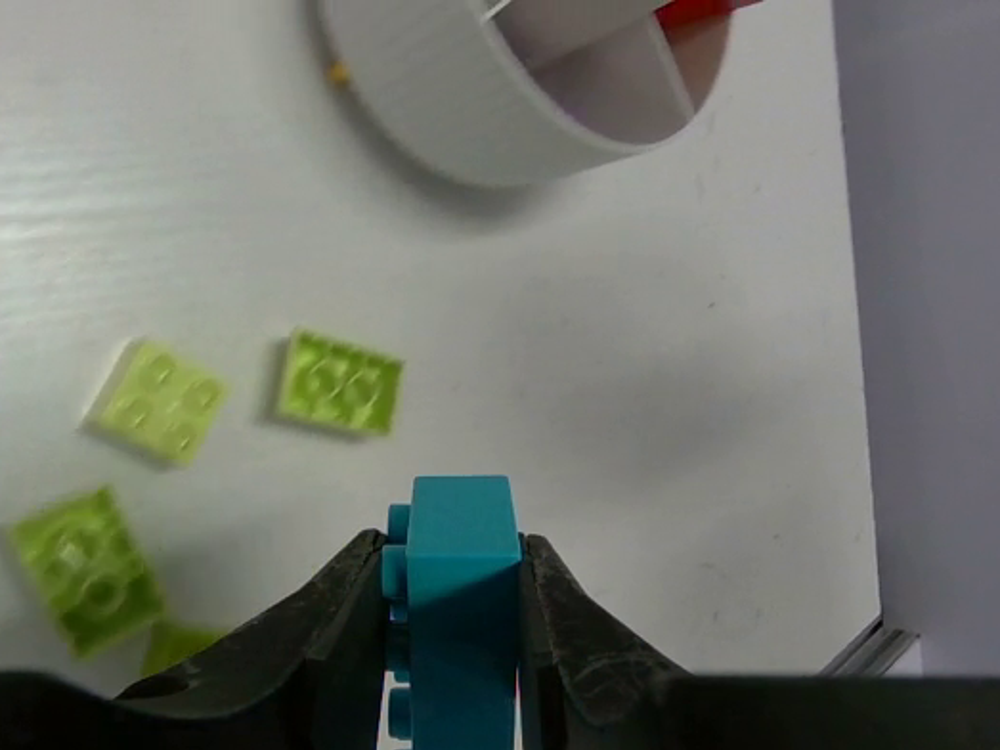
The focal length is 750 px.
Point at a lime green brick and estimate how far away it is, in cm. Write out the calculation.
Location: (77, 550)
Edge pixels: (55, 506), (122, 637)
Apparent span = sqrt((122 - 55)^2 + (637 - 506)^2) = 147 px
Physical span ≈ 4.6 cm
Distance = focal length * physical span / apparent span = 750 * 4.6 / 147 = 23.5 cm
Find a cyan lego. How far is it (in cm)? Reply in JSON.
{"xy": [450, 582], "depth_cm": 12.5}
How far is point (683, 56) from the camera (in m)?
0.300
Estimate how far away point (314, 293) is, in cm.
29.3
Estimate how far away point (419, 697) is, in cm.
13.2
